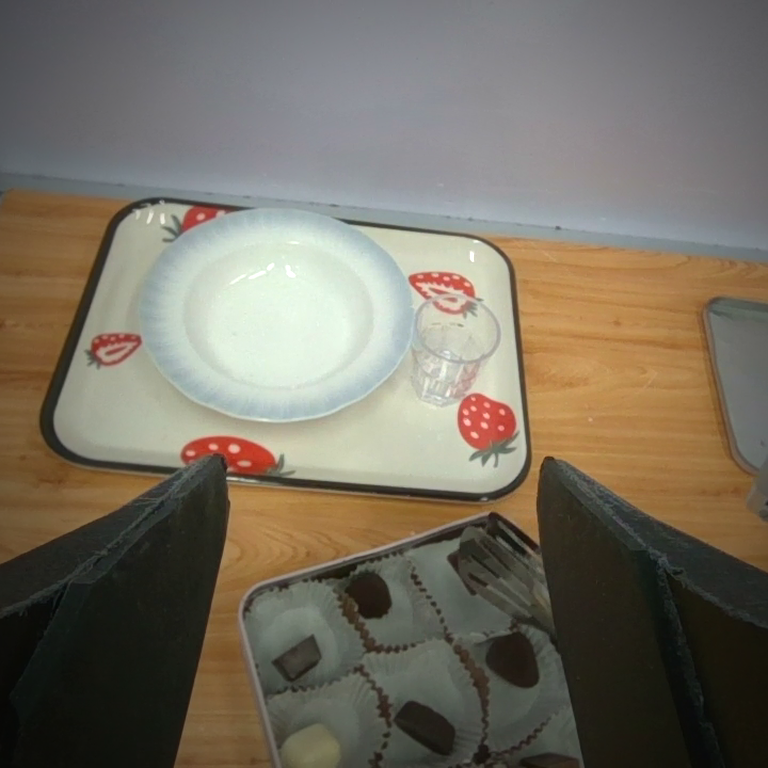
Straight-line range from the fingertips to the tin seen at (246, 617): 0.309 m.
